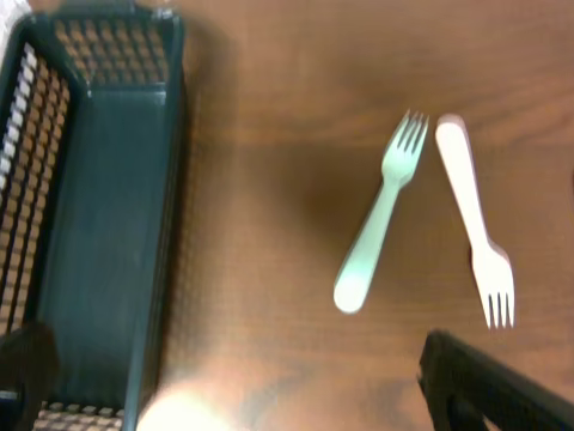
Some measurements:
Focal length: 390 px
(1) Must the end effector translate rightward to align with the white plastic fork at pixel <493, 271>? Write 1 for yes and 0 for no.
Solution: 1
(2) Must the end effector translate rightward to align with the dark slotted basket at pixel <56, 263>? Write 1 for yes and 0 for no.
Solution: 0
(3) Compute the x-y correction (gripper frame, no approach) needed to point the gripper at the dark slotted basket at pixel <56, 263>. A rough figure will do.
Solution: Left: 15 centimeters / down: 10 centimeters
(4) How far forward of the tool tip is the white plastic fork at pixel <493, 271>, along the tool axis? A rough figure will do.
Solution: Approximately 17 centimeters
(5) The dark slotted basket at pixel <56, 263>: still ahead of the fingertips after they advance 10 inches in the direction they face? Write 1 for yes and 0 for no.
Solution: 0
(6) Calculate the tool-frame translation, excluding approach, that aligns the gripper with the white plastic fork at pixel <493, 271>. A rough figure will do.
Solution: Right: 19 centimeters / down: 8 centimeters
